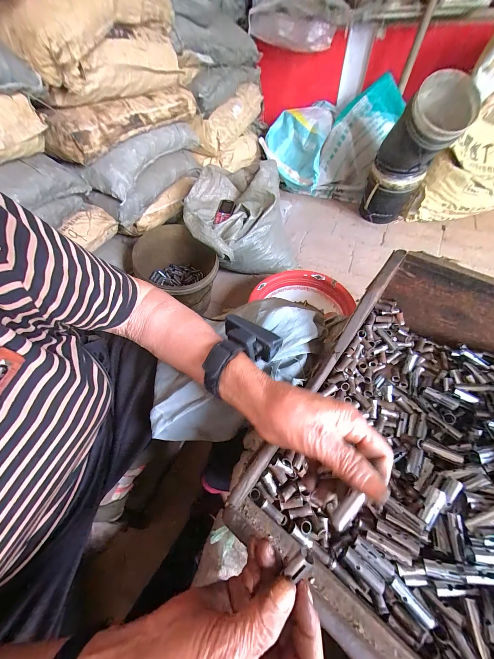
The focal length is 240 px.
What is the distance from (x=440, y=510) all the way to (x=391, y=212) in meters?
1.293

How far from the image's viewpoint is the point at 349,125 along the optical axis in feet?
3.992

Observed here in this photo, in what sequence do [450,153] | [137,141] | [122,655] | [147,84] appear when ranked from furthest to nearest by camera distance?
[450,153]
[137,141]
[147,84]
[122,655]

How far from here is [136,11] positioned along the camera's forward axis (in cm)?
60.9

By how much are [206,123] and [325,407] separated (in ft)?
3.891

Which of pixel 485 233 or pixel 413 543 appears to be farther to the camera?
pixel 485 233

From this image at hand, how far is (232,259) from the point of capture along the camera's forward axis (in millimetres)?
808

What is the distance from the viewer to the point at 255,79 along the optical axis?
3.883 feet

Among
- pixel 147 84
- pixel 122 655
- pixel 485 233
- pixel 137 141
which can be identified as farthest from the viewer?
pixel 485 233

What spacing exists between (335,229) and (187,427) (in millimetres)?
1182

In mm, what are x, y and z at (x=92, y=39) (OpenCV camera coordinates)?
(-341, -638, 528)

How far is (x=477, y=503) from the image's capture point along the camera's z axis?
240 millimetres

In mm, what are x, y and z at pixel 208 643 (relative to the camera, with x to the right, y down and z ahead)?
(-25, 201, 153)

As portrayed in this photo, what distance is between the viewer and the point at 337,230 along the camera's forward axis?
3.898 ft

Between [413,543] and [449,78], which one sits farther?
[449,78]

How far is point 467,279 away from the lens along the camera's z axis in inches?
11.75

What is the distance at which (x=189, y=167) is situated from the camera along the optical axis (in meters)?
0.975

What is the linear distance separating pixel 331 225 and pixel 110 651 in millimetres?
1395

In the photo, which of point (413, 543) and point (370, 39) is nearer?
point (413, 543)

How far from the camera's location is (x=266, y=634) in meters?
0.157

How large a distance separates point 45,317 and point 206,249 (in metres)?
0.722

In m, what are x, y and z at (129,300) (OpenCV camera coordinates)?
(-0.140, -0.034, 0.286)

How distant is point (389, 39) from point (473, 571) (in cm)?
168.2
